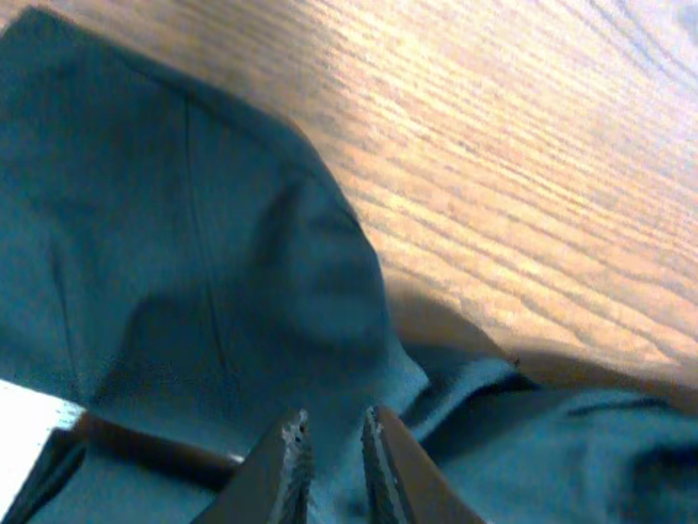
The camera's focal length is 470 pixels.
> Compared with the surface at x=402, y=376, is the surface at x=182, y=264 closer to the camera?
yes
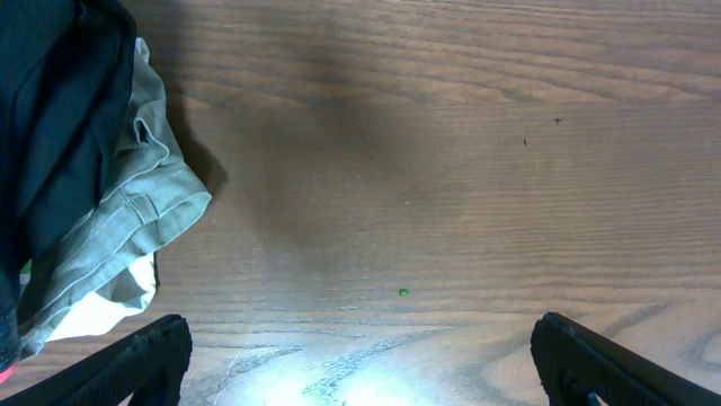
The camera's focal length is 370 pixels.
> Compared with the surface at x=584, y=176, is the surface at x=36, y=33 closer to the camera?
yes
